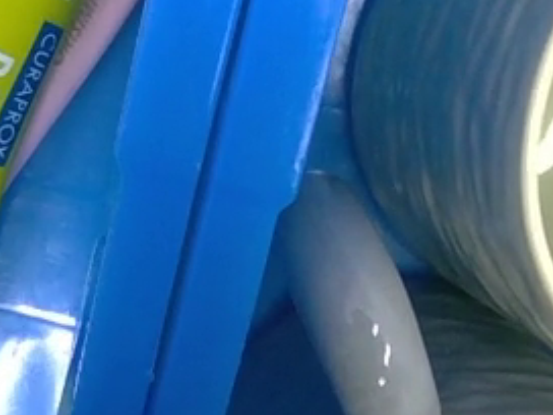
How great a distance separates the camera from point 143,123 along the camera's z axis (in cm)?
10.6

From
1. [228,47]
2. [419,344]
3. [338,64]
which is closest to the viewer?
[228,47]

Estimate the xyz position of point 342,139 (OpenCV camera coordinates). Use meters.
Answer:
(0.015, -0.016, 0.216)

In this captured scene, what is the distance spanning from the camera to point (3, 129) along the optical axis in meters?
0.181

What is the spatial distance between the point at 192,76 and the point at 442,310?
0.117m

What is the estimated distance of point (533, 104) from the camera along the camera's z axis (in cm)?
13.0

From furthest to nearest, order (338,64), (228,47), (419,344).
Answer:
(338,64)
(419,344)
(228,47)

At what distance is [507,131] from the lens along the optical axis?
136mm

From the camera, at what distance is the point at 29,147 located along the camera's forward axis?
0.199 meters

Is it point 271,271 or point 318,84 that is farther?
point 271,271

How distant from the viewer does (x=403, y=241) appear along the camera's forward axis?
213 mm

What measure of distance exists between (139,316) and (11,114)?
87 mm

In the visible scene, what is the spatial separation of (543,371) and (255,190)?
9.5cm

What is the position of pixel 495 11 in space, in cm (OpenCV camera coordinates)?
(3.3, -3.0, 14.6)

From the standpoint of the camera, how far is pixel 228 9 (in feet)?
0.342

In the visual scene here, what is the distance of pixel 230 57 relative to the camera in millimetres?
106

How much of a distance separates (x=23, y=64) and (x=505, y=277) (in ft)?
0.333

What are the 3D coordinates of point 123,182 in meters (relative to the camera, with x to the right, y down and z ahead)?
(-0.019, -0.003, 0.107)

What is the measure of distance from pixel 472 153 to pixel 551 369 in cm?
5.9

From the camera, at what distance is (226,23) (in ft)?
0.343

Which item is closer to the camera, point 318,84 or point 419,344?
point 318,84

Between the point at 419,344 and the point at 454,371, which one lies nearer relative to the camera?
the point at 419,344

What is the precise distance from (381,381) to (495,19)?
0.060 meters
